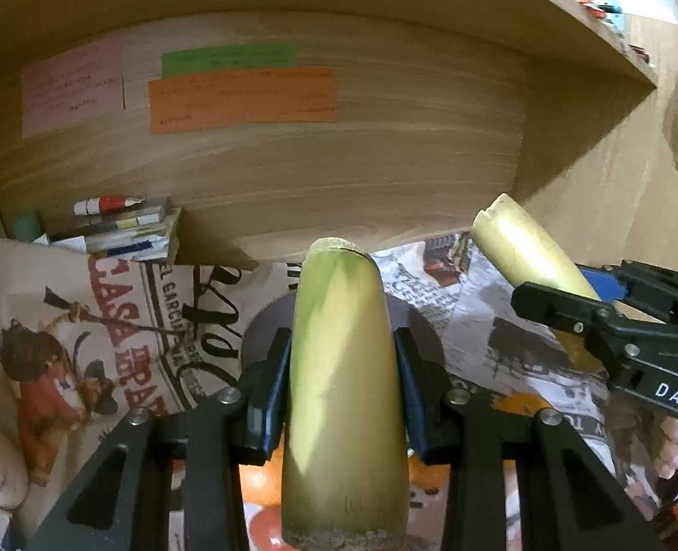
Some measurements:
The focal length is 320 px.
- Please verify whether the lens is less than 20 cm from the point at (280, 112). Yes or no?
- no
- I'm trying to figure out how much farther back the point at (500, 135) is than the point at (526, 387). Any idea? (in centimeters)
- 12.2 cm
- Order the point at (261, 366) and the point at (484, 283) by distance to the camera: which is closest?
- the point at (261, 366)
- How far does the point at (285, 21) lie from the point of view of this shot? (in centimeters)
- 23.3 cm
